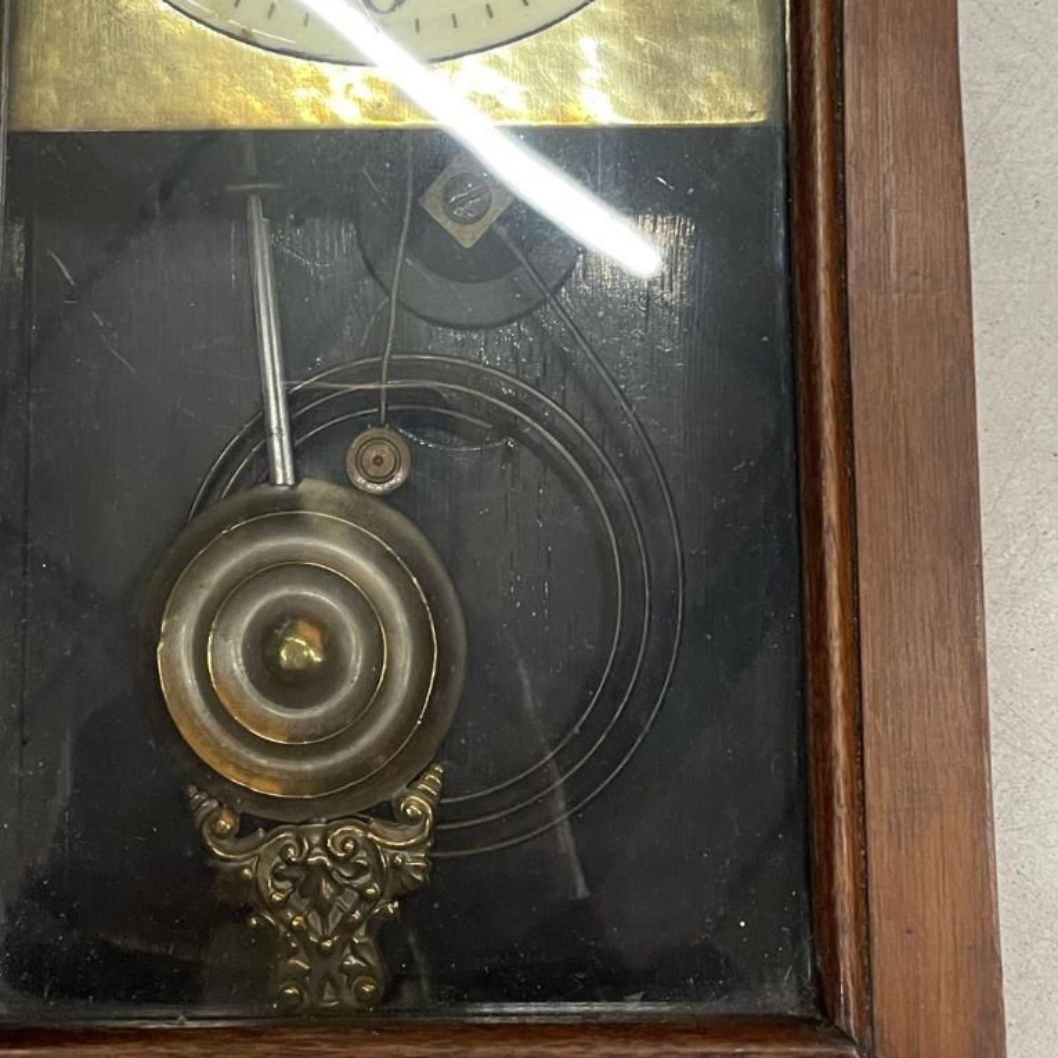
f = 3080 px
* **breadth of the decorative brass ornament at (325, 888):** 4.9 centimetres
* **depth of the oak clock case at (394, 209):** 55.5 centimetres
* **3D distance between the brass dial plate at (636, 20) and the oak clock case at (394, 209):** 5.5 centimetres
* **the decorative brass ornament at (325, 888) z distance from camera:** 52.9 centimetres
